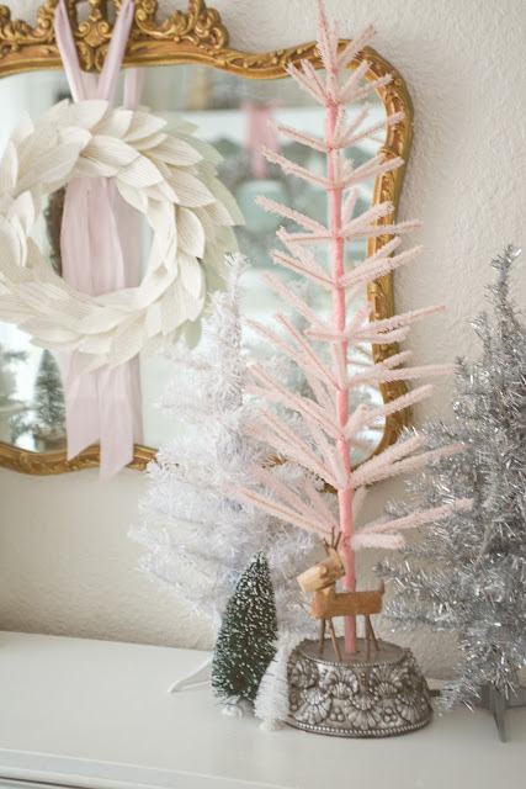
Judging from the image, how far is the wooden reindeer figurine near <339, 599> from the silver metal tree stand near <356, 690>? about 0.1 m
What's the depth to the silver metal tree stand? about 1.4 m
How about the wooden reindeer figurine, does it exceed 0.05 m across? yes
